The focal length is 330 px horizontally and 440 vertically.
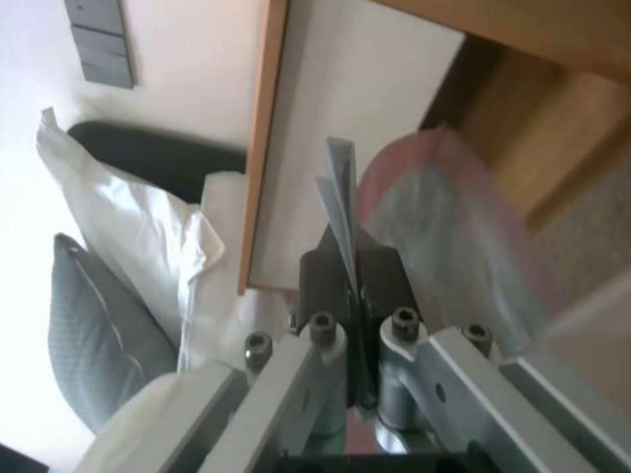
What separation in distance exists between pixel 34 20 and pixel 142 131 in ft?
0.726

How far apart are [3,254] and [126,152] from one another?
60.7cm

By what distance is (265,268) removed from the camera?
496 millimetres

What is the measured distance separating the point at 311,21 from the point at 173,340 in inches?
24.60

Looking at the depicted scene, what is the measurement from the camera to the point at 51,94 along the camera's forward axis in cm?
66.1

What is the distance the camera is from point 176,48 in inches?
24.18

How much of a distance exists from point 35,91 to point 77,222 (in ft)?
0.707

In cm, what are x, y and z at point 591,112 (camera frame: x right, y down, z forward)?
(32.8, -11.1, 38.3)

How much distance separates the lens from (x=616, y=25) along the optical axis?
347mm

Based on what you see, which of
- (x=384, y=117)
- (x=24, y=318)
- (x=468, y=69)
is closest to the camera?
(x=384, y=117)

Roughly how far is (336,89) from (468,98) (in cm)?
39.7

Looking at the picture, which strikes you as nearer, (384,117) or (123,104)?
(384,117)

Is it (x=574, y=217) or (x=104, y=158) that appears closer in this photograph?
(x=574, y=217)

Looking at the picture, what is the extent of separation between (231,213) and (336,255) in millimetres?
586

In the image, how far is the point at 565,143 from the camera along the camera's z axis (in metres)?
0.411

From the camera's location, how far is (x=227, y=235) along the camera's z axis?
647 mm

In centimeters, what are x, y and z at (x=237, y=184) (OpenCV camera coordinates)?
(-17.9, -9.0, 74.1)

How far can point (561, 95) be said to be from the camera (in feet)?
1.374

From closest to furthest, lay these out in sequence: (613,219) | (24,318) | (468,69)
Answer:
(613,219) < (468,69) < (24,318)

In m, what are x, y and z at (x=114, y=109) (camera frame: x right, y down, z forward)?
(-0.435, -0.206, 0.694)

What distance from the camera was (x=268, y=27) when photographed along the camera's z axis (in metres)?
0.248

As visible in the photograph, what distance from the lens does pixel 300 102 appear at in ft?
1.017

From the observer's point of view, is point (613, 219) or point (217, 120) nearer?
point (613, 219)
